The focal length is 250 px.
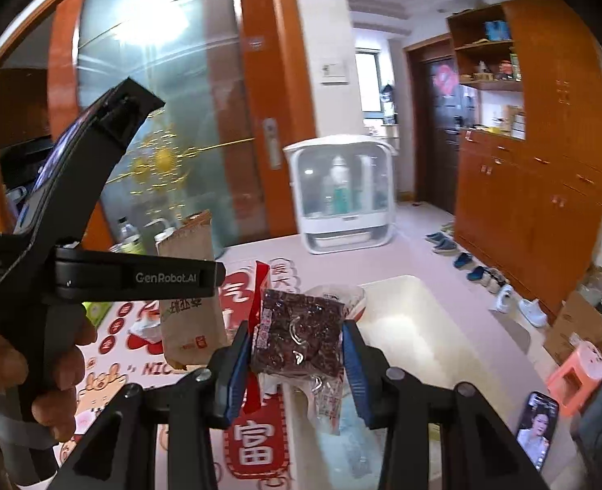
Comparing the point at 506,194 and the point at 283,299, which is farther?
the point at 506,194

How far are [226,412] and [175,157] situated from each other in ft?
2.625

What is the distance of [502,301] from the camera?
4.047 feet

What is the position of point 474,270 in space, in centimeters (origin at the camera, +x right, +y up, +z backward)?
(135.3, -17.6, -159.2)

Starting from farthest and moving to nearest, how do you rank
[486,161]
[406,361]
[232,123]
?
[486,161], [232,123], [406,361]

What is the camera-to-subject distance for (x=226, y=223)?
0.834 m

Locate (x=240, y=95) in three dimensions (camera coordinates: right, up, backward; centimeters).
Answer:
(-18.1, 45.8, -64.5)

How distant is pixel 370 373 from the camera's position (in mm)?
74

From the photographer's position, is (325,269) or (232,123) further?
(232,123)

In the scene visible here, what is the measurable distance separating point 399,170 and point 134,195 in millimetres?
3172

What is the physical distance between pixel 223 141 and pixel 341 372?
763 millimetres

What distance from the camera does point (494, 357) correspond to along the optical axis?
298mm

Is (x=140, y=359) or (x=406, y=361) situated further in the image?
(x=140, y=359)

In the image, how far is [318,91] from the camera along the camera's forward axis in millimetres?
643

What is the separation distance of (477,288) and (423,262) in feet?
4.376

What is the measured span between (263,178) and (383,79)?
10.287ft

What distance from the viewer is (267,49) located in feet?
1.864

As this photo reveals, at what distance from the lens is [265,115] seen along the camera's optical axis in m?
0.670

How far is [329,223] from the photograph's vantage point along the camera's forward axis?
0.622 meters

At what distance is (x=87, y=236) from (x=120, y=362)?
2.094 ft

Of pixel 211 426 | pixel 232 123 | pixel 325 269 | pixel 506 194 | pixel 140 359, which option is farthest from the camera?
pixel 506 194

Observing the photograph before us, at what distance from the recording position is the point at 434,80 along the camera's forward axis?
2.227m

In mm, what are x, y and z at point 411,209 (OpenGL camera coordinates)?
(1384, 465, -2907)
